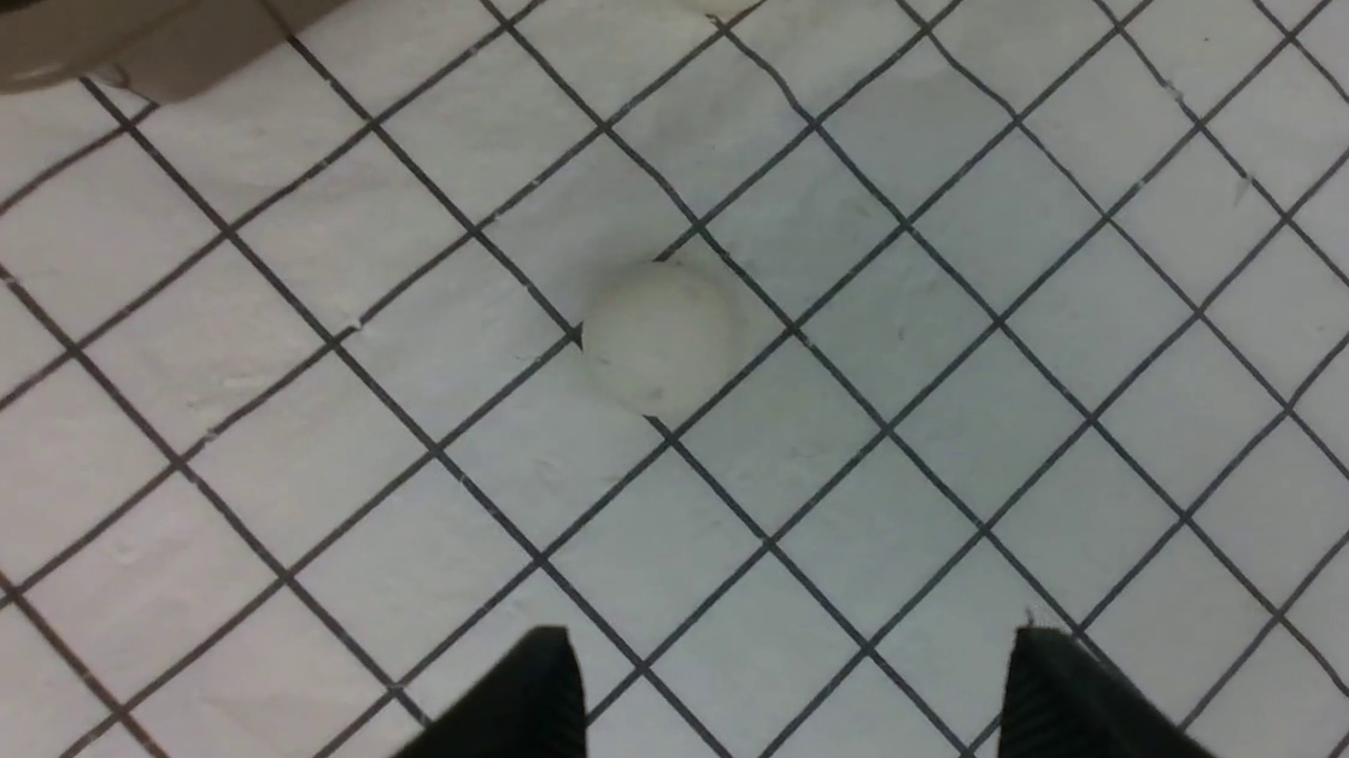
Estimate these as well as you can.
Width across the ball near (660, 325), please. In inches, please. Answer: 1.4
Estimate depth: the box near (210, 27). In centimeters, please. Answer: 26.4
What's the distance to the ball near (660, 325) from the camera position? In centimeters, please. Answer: 26.5
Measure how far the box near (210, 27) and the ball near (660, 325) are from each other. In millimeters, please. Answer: 130
